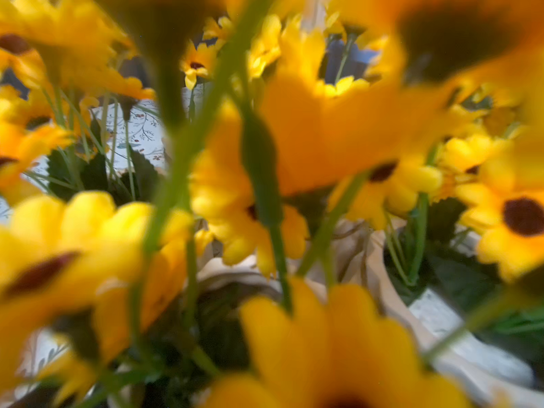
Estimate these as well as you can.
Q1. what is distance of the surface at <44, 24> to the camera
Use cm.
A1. 7.6

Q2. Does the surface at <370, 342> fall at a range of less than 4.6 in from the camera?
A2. Yes.

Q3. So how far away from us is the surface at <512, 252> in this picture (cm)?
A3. 8.5

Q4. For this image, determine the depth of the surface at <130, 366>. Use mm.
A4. 67

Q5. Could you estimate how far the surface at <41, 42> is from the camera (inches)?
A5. 3.1

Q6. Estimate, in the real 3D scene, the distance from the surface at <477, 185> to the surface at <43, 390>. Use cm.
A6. 15.2

